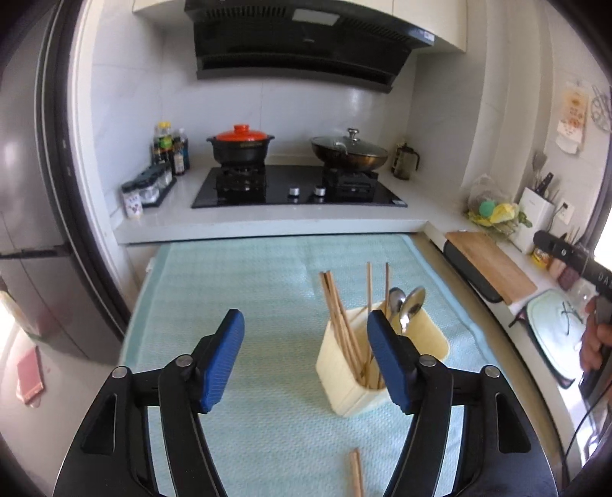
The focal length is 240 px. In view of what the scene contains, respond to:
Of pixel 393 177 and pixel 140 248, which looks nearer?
pixel 140 248

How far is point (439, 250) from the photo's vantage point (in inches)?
27.83

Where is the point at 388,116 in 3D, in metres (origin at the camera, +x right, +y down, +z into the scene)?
(0.444, -0.713, 1.030)

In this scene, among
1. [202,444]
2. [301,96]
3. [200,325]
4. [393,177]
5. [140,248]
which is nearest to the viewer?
[202,444]

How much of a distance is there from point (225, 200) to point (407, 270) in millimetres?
575

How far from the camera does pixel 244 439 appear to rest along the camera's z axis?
25.6 centimetres

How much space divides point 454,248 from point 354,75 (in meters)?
0.840

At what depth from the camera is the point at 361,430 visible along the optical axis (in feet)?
0.916

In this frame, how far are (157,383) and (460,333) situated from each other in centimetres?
56.6

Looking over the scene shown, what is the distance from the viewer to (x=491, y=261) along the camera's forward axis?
53.5cm

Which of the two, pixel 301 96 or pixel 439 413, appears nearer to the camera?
pixel 439 413

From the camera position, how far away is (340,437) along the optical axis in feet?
0.886

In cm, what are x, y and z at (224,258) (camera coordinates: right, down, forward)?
(-20.0, 1.4, 57.3)

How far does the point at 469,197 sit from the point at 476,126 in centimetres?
30.6

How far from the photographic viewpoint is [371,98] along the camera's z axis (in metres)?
0.961

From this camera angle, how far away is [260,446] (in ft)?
0.819

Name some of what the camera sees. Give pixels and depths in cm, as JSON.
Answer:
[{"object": "cream holder", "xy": [343, 387], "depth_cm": 26.5}, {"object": "green mat", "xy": [249, 275], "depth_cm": 53.6}]

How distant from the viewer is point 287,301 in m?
0.486
